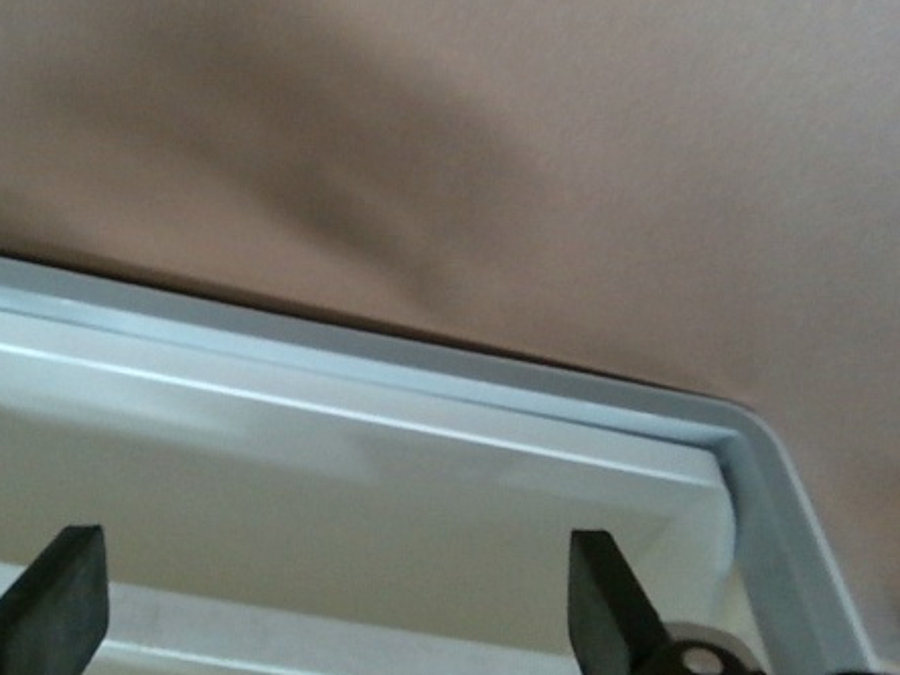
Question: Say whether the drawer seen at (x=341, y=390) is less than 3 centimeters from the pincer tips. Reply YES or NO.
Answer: NO.

